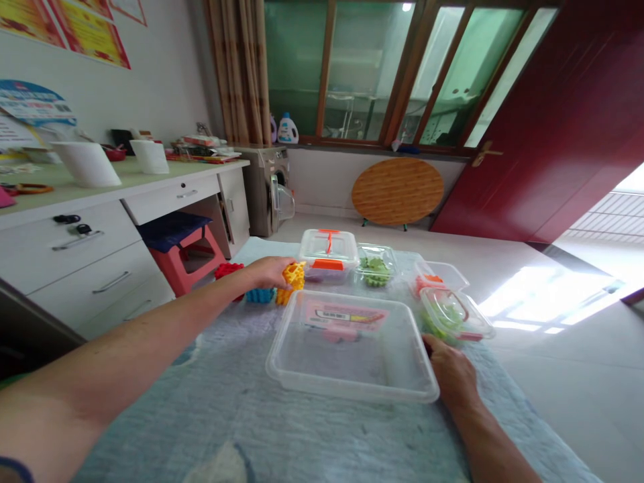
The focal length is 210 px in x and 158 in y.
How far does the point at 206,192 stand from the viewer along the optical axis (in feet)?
3.09

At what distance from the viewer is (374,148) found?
1908 millimetres

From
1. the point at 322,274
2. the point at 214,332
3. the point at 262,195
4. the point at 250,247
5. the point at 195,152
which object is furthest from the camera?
the point at 262,195

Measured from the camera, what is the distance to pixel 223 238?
1.26 meters

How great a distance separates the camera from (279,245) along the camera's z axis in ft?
2.31

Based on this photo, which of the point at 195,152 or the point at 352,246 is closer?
the point at 352,246

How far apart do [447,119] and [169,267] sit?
266.2cm

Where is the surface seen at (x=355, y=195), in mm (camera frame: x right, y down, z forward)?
(326, -600, 2038)

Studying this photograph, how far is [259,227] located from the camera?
5.703ft

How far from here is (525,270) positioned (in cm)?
262.0

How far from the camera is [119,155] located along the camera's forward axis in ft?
2.92

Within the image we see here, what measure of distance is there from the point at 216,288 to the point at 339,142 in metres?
2.13

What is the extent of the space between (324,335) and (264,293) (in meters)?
0.16

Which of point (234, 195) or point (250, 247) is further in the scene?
point (234, 195)

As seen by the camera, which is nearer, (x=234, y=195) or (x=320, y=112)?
(x=234, y=195)

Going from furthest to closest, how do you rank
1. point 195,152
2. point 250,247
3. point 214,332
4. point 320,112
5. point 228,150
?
point 320,112 → point 228,150 → point 195,152 → point 250,247 → point 214,332

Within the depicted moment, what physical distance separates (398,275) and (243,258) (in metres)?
0.46

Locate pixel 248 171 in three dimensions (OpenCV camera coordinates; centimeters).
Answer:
(-49.7, -62.3, 137.8)

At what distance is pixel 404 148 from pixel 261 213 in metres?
1.50

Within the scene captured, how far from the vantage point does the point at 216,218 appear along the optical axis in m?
1.12

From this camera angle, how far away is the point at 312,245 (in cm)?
55.2

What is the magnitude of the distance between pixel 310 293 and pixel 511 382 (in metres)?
0.39

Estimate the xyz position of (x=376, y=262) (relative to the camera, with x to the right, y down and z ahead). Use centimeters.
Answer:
(15.3, 7.8, 59.7)
